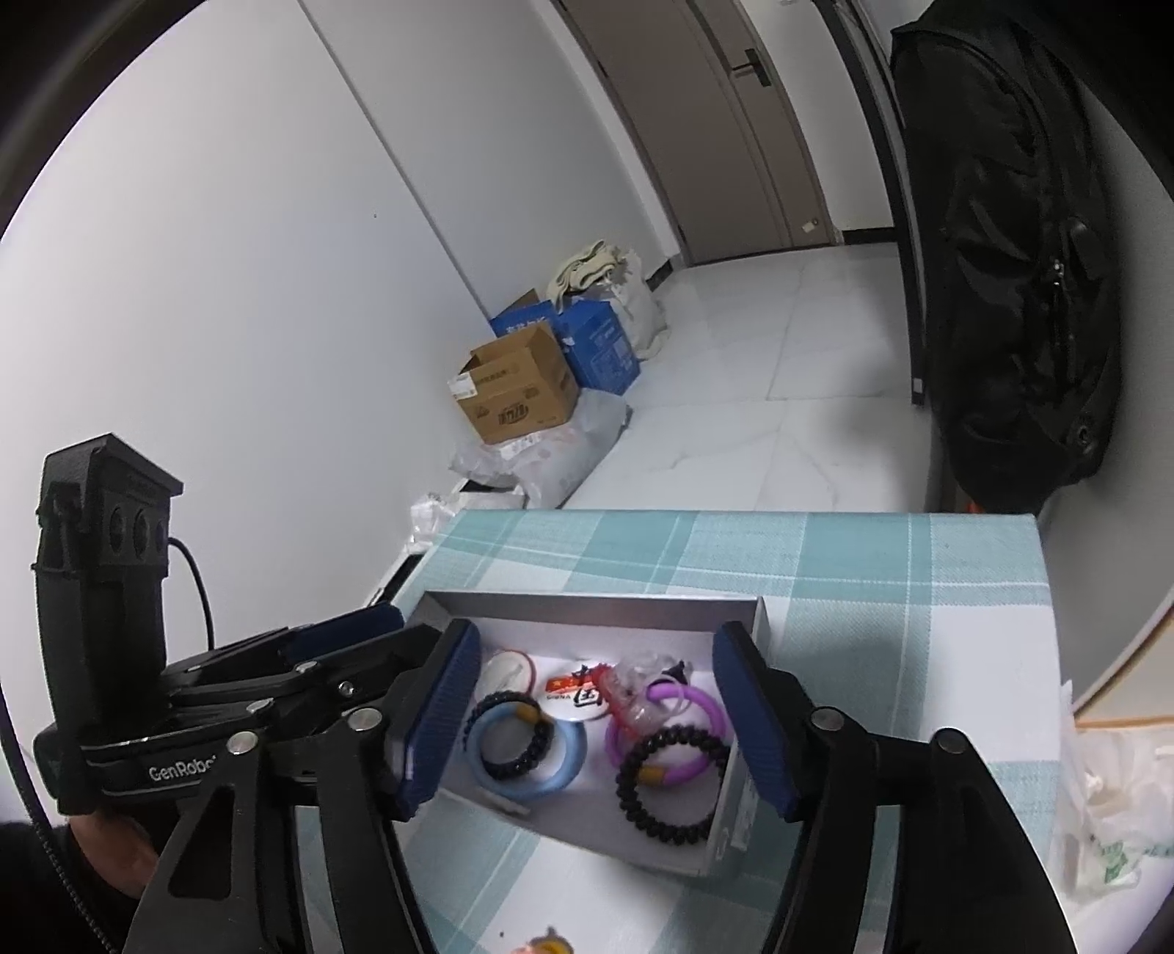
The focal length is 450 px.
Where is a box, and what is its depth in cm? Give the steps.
Location: (515, 385)
Edges: (464, 412), (566, 364)
Size in pixels = √((566 - 464)² + (412 - 364)²) = 113 px
Actual size ≈ 29.0 cm
Depth = focal length × actual size / size in pixels = 450 × 29.0 / 113 = 115.5 cm
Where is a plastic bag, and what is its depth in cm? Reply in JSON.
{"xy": [552, 461], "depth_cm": 104.4}
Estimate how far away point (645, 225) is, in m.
1.993
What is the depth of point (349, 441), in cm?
94.8
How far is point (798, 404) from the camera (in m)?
0.992
